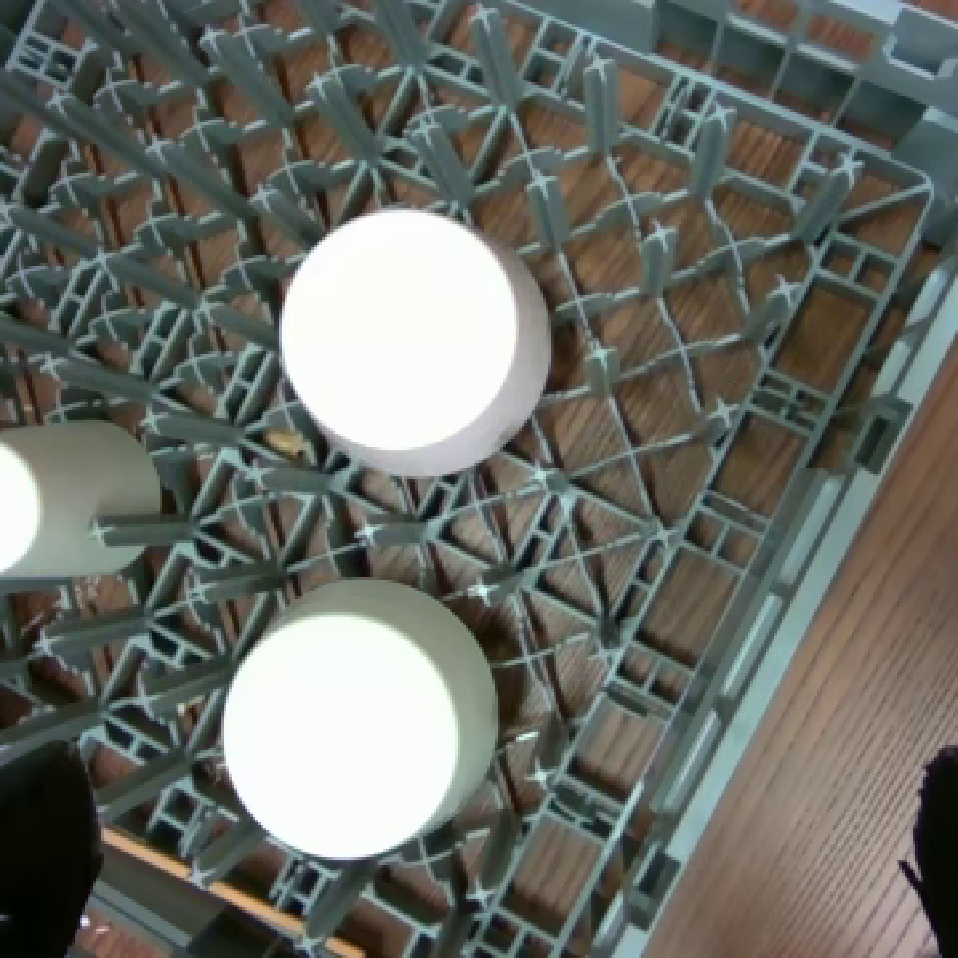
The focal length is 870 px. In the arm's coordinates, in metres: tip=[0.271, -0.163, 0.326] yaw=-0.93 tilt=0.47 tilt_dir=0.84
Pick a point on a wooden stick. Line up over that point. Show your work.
Wooden stick: pixel (171, 866)
Spot straight below the gripper: (574, 566)
Error right in the image: about -0.193 m
Error up in the image: about -0.147 m
Image right, in the arm's axes = (cos(yaw), sin(yaw)) = (cos(-0.93), sin(-0.93)) = (0.598, -0.802)
Image up, in the arm's axes = (-sin(yaw), cos(yaw)) = (0.802, 0.598)
Move = error right * image right + error up * image up = -0.193 * (0.598, -0.802) + (-0.147) * (0.802, 0.598) = (-0.233, 0.067) m
Target = tip + move = (0.271, -0.163) + (-0.233, 0.067) = (0.038, -0.096) m
Distance to move = sqrt((-0.233)^2 + 0.067^2) = 0.242 m
Lined up already (within 0.02 m)? 0.242 >= 0.02, so no
